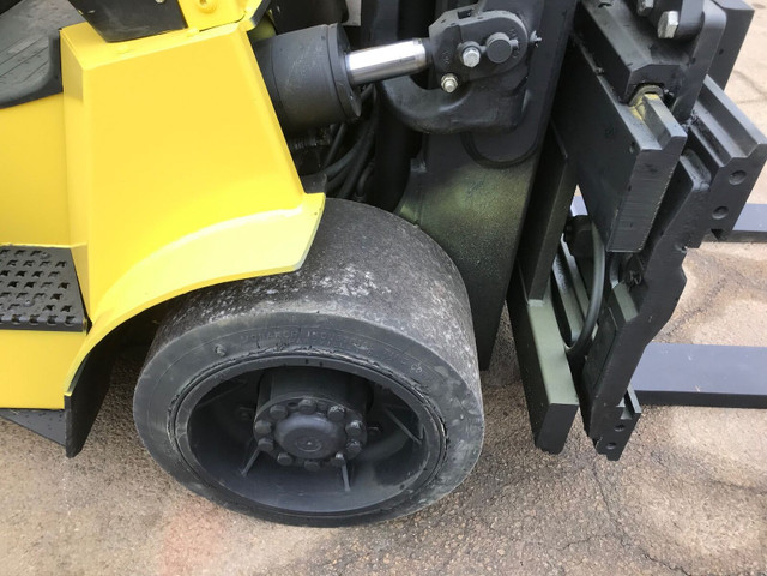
Which is at a greater distance from the camera, the black rubber hose at (592, 300) or the spot at pixel (294, 334)?
1: the black rubber hose at (592, 300)
2: the spot at pixel (294, 334)
1: the black rubber hose at (592, 300)
what is distance of the wheel center cap at (309, 436) to the camera
1: 157 centimeters
2: 53 centimeters
3: 91 centimeters
1: 157 centimeters
How far from the wheel center cap at (309, 436) is the black solid rubber tire at (331, 318)?
1: 25 centimeters
2: 16 centimeters
3: 41 centimeters
4: 66 centimeters
1: 25 centimeters
Estimate how far from the lens the black solid rubber tire at (331, 318) is.
1: 140 centimeters
2: 95 centimeters
1: 140 centimeters
